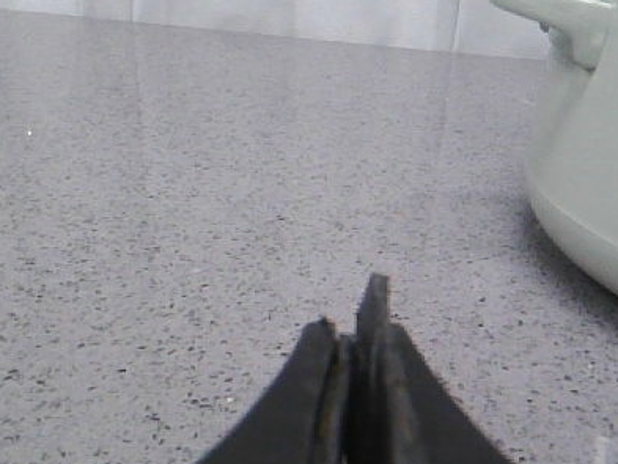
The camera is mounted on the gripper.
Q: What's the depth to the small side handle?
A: 11.2 inches, roughly.
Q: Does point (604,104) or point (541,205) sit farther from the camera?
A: Point (541,205).
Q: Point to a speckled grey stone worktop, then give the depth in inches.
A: (140,220), 14.5 inches
